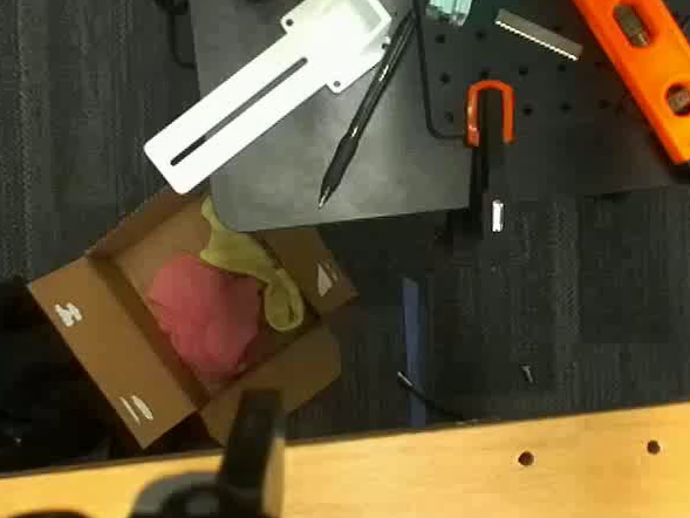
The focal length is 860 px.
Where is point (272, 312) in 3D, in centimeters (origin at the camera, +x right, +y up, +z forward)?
(-11.7, -8.7, 138.1)

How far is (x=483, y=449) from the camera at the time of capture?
53.4 cm

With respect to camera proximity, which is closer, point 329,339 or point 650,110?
point 650,110

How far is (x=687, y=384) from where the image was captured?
59.35 inches

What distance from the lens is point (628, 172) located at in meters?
0.570

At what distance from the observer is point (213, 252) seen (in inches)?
57.19

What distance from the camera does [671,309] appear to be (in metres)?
1.507

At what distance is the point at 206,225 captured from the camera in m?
1.463

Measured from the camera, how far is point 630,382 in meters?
1.504

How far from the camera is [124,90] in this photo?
4.895ft

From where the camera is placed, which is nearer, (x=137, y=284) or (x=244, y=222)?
(x=244, y=222)

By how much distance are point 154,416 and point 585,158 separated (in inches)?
34.23

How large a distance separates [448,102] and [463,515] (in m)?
0.264

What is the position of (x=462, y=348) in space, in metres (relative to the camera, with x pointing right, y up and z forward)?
(0.206, -0.158, 1.498)

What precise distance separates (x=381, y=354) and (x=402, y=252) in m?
0.182

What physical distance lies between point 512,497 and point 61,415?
3.265 ft

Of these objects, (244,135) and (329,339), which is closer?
(244,135)

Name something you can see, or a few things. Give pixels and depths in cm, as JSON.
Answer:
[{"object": "cardboard box", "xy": [128, 343], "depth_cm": 126.4}, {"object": "orange level", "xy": [637, 39], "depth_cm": 55.9}]
